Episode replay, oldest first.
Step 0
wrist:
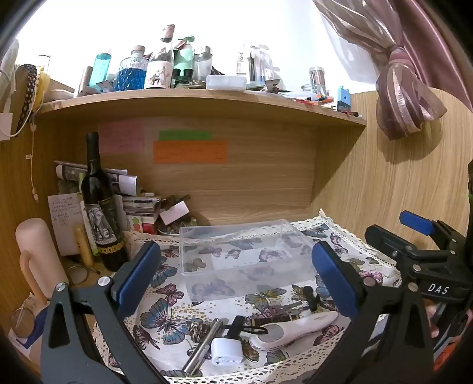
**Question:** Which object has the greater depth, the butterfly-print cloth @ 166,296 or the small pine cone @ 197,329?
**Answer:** butterfly-print cloth

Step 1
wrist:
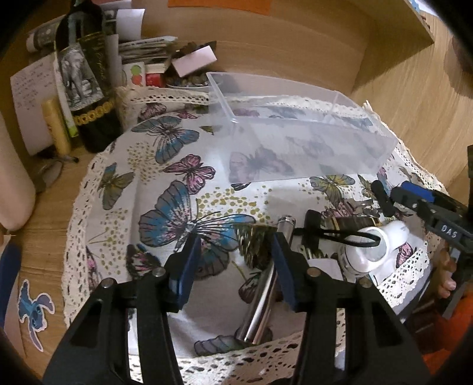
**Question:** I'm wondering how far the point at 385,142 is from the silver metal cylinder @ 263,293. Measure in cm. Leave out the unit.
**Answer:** 24

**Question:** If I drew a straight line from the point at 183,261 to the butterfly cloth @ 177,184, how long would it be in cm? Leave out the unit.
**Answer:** 10

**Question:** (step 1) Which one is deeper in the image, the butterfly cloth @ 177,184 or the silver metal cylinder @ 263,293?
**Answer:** butterfly cloth

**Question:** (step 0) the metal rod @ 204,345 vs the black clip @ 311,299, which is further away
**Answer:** black clip

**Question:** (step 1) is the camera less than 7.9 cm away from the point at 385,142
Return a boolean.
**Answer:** False

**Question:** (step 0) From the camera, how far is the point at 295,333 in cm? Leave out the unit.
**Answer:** 18

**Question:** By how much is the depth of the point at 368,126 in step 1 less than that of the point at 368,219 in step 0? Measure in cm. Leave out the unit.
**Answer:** 15

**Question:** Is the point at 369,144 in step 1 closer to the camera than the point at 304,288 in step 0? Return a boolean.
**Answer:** True

